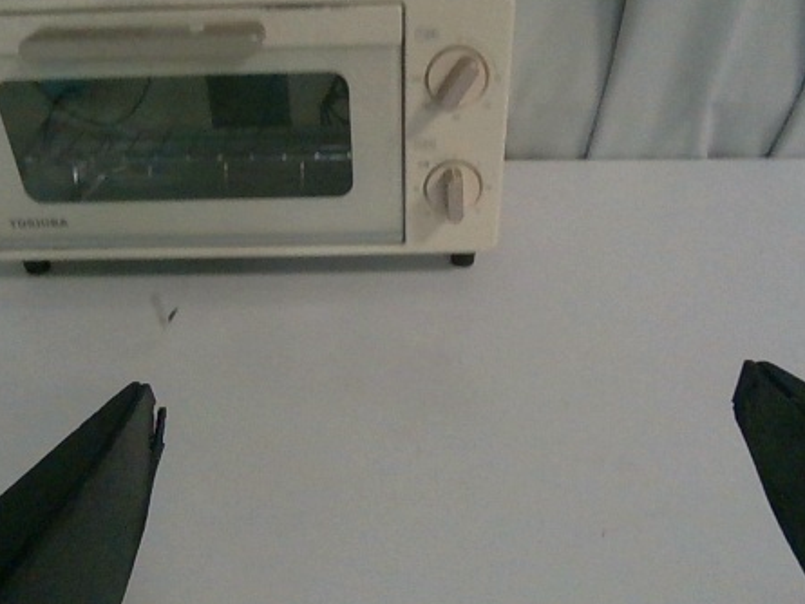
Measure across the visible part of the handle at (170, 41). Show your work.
True size ~ 14.4 cm
Edge pixels: (20, 46), (262, 39)
Size in the image = sqrt((262 - 20)**2 + (46 - 39)**2) = 242 px
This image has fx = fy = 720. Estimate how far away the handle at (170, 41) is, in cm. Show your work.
Depth = focal length * true size / size in the image = 720 * 14.4 / 242 = 42.8 cm
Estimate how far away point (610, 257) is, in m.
0.574
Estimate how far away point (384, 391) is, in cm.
44.0
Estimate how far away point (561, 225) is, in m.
0.618
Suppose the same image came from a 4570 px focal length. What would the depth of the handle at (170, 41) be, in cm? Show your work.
Depth = focal length * true size / size in the image = 4570 * 14.4 / 242 = 271.9 cm
